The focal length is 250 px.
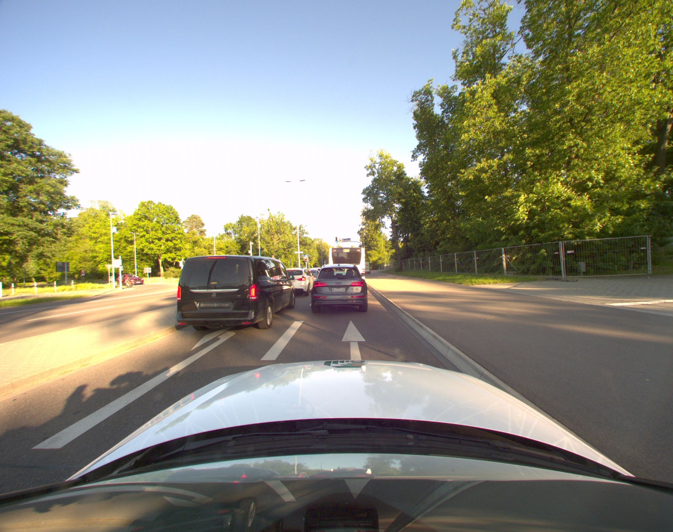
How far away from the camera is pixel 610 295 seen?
7931 mm

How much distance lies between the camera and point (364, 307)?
8.26 metres

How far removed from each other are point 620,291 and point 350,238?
2999 cm

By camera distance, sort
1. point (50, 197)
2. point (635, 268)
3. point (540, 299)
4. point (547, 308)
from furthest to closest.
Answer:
point (50, 197) > point (635, 268) > point (540, 299) > point (547, 308)

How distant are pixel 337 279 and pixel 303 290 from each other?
5403mm

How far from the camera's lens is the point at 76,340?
5.15m

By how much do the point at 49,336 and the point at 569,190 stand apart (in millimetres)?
24827

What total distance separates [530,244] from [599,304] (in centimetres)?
1266

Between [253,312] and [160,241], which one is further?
[160,241]

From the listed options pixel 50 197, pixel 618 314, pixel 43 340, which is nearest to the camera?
pixel 43 340

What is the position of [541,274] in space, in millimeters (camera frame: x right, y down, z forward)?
(12184, 575, 15344)

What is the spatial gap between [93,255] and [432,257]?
82.1 metres

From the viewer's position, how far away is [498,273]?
18.5 metres

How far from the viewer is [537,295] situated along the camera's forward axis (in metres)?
8.82

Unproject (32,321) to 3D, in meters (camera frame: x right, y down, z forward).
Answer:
(-9.90, 1.81, 8.07)

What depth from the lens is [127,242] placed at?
67551mm

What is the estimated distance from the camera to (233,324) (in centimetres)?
546

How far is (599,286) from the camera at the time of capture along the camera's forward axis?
9.85m

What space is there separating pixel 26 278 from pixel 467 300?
53.0 meters

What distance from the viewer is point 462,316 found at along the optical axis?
249 inches

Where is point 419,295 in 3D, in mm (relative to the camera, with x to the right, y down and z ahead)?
(3340, 1301, 10786)

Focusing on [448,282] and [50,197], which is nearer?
[448,282]

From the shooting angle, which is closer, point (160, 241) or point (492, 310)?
point (492, 310)
